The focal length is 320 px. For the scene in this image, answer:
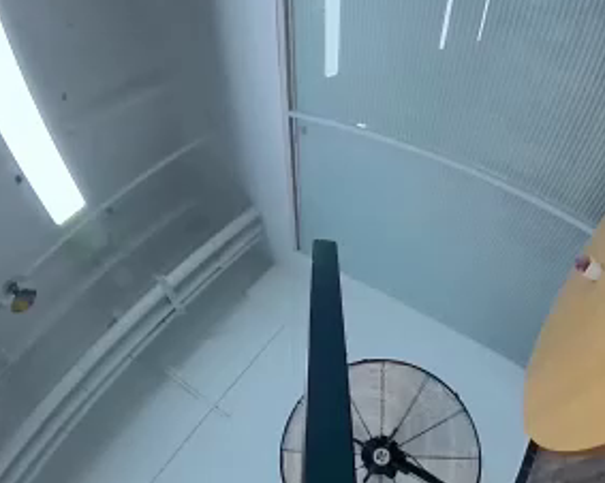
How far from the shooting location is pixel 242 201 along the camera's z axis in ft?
9.39

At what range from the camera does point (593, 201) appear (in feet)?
4.05

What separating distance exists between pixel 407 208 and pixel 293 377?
54.27 inches

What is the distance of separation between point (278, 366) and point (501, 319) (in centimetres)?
160.3

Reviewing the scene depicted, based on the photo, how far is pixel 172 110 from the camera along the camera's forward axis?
2658 mm

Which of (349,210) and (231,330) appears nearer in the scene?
(349,210)

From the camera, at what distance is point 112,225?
2.59m

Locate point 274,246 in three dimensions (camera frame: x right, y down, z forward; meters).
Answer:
(-0.249, 0.044, 2.966)

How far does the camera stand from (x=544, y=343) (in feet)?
3.15

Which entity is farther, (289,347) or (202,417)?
(289,347)

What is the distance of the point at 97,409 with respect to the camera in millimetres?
2031

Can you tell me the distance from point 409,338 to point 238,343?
1325 millimetres

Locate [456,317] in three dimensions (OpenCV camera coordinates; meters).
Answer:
(1.101, 0.492, 2.125)

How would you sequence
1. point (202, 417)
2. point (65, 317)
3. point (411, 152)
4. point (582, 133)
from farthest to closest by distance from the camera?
point (65, 317)
point (202, 417)
point (411, 152)
point (582, 133)

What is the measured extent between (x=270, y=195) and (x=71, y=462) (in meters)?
2.53

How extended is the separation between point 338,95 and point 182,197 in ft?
5.80

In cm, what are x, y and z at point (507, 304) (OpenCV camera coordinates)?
(128.4, 32.4, 179.4)

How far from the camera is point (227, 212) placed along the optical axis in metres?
3.08

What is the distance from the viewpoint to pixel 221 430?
188.4 centimetres

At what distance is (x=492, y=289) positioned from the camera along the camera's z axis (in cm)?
182.5

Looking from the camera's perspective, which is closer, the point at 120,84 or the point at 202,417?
the point at 202,417

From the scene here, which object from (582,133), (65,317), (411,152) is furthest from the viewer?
(65,317)

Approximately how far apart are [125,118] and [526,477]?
378.8cm
